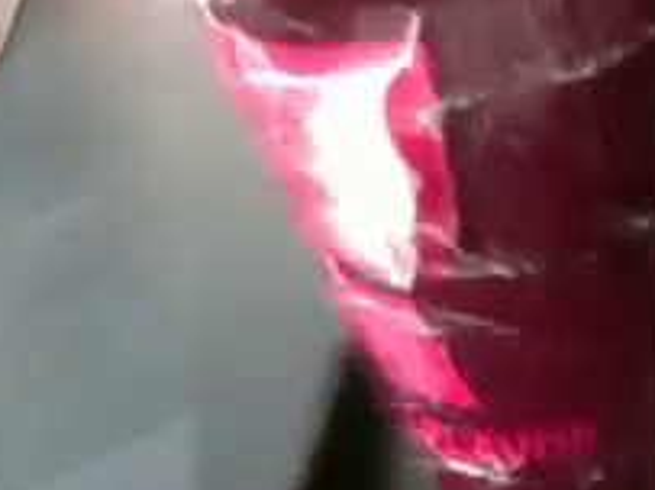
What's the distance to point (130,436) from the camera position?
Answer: Around 24 centimetres.
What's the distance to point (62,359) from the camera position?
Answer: Around 27 centimetres.
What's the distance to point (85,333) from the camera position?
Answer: Around 27 centimetres.
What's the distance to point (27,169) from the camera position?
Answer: Around 34 centimetres.
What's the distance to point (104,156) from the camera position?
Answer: Around 34 centimetres.
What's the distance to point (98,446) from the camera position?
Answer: Around 24 centimetres.
